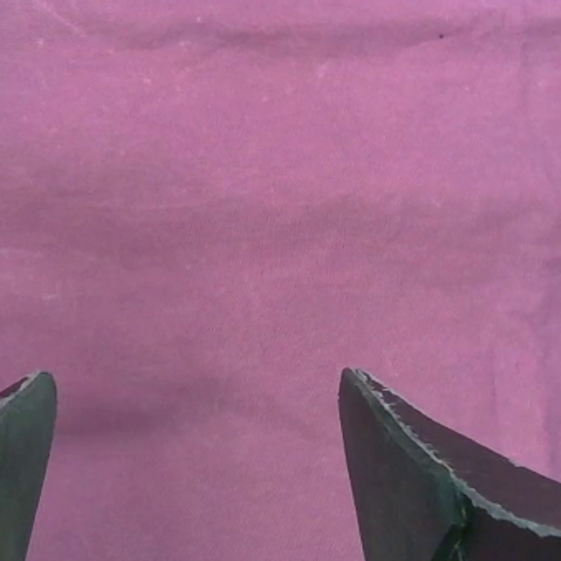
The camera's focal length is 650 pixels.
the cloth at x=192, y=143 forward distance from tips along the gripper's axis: 0.10 meters.
